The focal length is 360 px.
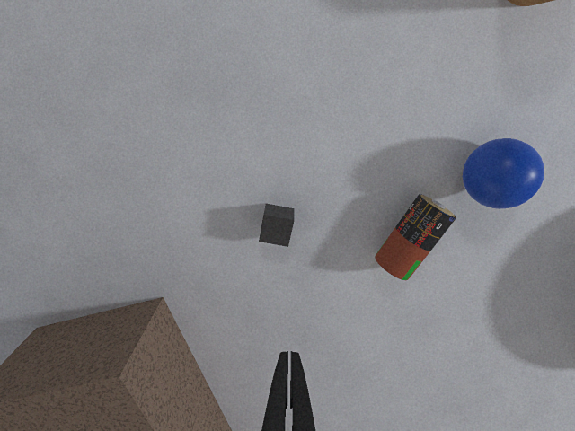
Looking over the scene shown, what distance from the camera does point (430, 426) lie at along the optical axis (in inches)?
12.44

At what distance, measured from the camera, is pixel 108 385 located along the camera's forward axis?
0.661 ft

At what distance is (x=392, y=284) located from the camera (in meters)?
0.26

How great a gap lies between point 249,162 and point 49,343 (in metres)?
0.19

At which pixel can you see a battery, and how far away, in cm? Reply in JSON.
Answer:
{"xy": [414, 237], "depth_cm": 21.5}

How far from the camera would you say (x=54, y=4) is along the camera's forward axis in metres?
0.19

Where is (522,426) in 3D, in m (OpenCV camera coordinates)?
(0.207, 0.185, 0.314)

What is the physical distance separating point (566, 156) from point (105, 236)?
30.1cm

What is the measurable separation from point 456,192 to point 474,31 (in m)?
0.09

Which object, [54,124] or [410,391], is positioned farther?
[410,391]

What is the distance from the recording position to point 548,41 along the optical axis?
19.4 cm

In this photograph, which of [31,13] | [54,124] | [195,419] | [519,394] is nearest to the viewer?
[31,13]

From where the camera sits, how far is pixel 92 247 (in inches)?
9.81

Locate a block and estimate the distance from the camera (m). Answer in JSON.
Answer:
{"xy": [277, 224], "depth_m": 0.219}

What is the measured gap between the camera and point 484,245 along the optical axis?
24.4cm

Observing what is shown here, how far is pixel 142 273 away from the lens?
10.12 inches

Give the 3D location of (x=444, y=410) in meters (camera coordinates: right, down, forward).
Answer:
(0.135, 0.168, 0.308)

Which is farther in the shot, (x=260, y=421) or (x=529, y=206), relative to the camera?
(x=260, y=421)

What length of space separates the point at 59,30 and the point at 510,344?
0.37 metres

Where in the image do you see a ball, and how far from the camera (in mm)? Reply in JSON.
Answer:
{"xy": [503, 173], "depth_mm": 186}
